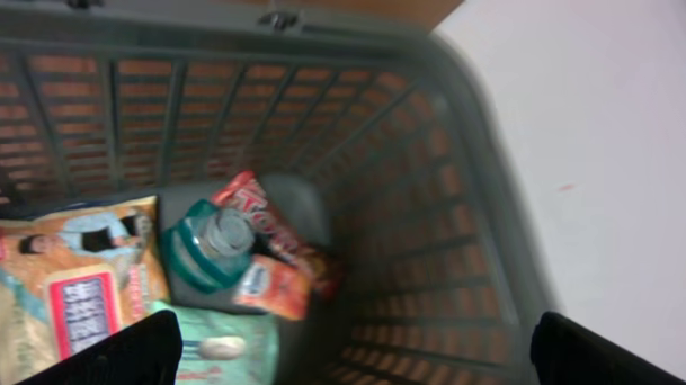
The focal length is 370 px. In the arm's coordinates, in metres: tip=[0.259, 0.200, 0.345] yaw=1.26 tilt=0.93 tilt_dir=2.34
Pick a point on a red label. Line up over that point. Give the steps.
Red label: at (82, 298)
Spot straight below the gripper: (179, 325)
Offset right in the image ≈ -0.078 m
Offset up in the image ≈ 0.019 m
Image right, in the arm's axes = (cos(yaw), sin(yaw)) = (cos(1.26), sin(1.26)) = (0.306, 0.952)
Image up, in the arm's axes = (-sin(yaw), cos(yaw)) = (-0.952, 0.306)
Move = offset right * image right + offset up * image up = -0.078 * (0.306, 0.952) + 0.019 * (-0.952, 0.306) = (-0.042, -0.068) m
Goal = tip + move = (0.259, 0.200) + (-0.042, -0.068) = (0.217, 0.132) m
Distance to move = sqrt((-0.042)^2 + (-0.068)^2) = 0.080 m
Lined up already (within 0.02 m)? 0.080 >= 0.02, so no
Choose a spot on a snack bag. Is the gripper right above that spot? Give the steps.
Snack bag: at (77, 274)
Spot straight below the gripper: (179, 325)
Offset right in the image ≈ -0.085 m
Offset up in the image ≈ 0.039 m
Image right, in the arm's axes = (cos(yaw), sin(yaw)) = (cos(1.26), sin(1.26)) = (0.306, 0.952)
Image up, in the arm's axes = (-sin(yaw), cos(yaw)) = (-0.952, 0.306)
Move = offset right * image right + offset up * image up = -0.085 * (0.306, 0.952) + 0.039 * (-0.952, 0.306) = (-0.063, -0.069) m
Goal = tip + move = (0.259, 0.200) + (-0.063, -0.069) = (0.196, 0.131) m
Distance to move = sqrt((-0.063)^2 + (-0.069)^2) = 0.093 m
Lined up (within 0.02 m)? 0.093 >= 0.02, so no
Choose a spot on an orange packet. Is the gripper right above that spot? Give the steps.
Orange packet: at (275, 287)
Spot straight below the gripper: (179, 325)
Offset right in the image ≈ 0.089 m
Offset up in the image ≈ 0.040 m
Image right, in the arm's axes = (cos(yaw), sin(yaw)) = (cos(1.26), sin(1.26)) = (0.306, 0.952)
Image up, in the arm's axes = (-sin(yaw), cos(yaw)) = (-0.952, 0.306)
Move = offset right * image right + offset up * image up = 0.089 * (0.306, 0.952) + 0.040 * (-0.952, 0.306) = (-0.011, 0.097) m
Goal = tip + move = (0.259, 0.200) + (-0.011, 0.097) = (0.248, 0.297) m
Distance to move = sqrt((-0.011)^2 + 0.097^2) = 0.098 m
Lined up (within 0.02 m)? 0.098 >= 0.02, so no
